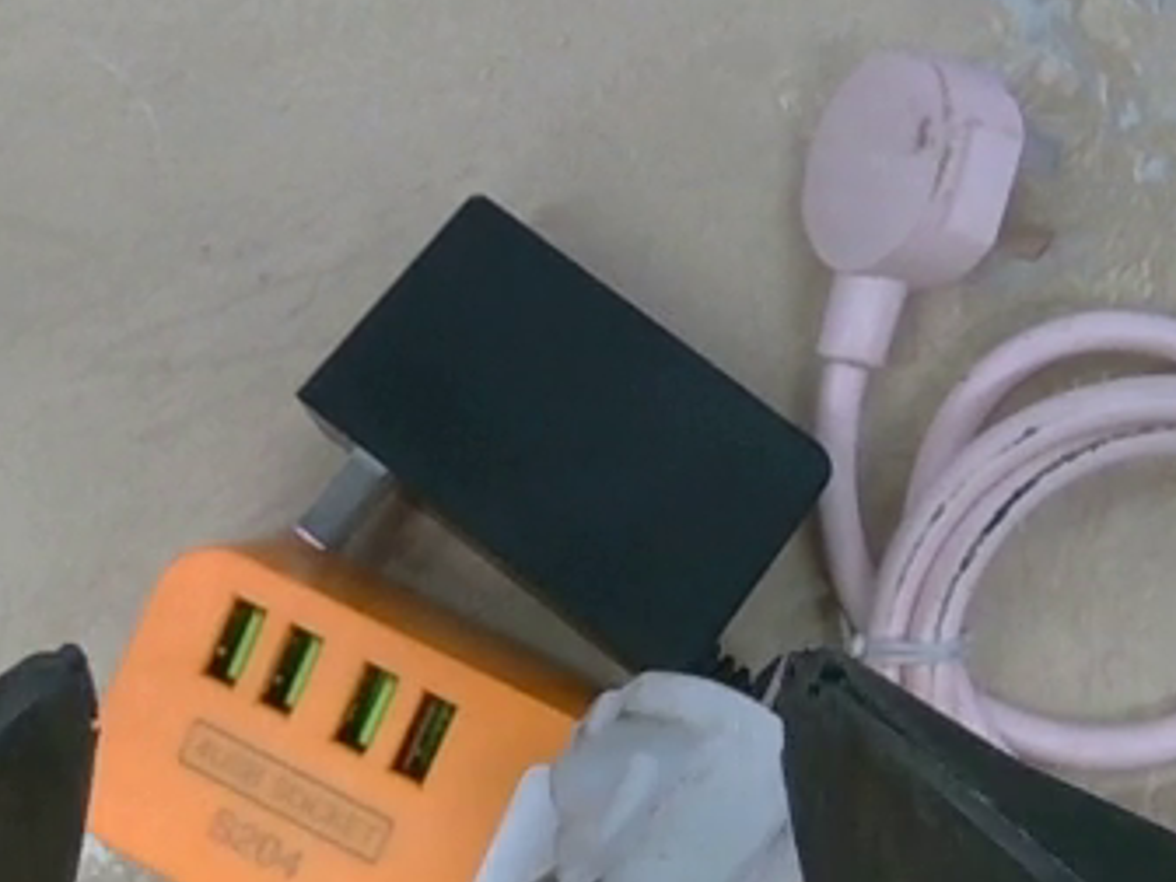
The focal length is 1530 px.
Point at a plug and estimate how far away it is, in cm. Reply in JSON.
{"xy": [908, 169], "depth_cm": 23.0}
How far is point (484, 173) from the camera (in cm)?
26.8
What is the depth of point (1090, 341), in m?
0.249
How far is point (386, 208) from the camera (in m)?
0.269
